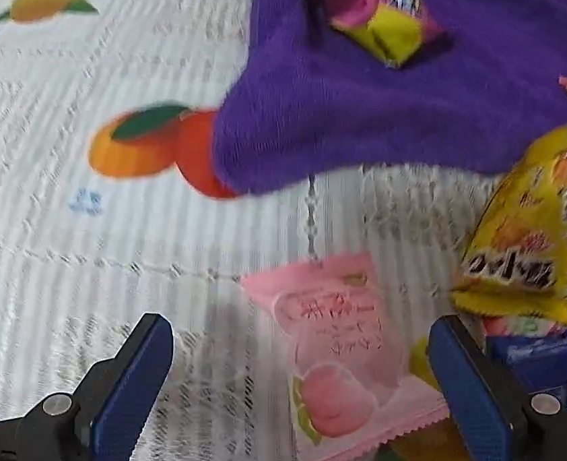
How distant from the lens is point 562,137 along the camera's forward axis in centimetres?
13.4

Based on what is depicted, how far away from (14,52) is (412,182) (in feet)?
0.802

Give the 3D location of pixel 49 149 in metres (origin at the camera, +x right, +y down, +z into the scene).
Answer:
(-0.112, -0.037, 0.172)

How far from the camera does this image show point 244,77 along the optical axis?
6.97 inches

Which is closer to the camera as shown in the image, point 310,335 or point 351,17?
point 310,335

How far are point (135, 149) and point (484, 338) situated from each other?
6.86 inches

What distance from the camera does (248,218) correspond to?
0.172 meters

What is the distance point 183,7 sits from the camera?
9.27 inches

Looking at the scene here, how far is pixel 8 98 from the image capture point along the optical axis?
182 mm

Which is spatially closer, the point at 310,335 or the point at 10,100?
the point at 310,335

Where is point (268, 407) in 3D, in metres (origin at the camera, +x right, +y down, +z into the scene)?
(-0.006, 0.063, 0.138)

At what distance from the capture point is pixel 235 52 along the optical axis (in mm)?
219

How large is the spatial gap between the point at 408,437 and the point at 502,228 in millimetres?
92

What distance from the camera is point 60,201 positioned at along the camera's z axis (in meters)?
0.161

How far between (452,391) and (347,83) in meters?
0.129

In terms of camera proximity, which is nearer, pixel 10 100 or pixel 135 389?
pixel 135 389

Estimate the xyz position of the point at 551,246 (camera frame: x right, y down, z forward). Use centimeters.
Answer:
(10.7, 0.8, 14.1)

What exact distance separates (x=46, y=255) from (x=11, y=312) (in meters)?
0.028

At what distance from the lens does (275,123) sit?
16.3 cm

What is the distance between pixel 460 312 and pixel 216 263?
0.348ft

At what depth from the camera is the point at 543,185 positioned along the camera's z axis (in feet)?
0.458

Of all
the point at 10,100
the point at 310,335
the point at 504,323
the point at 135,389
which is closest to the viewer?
the point at 135,389

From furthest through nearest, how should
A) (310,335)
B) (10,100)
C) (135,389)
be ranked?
1. (10,100)
2. (310,335)
3. (135,389)
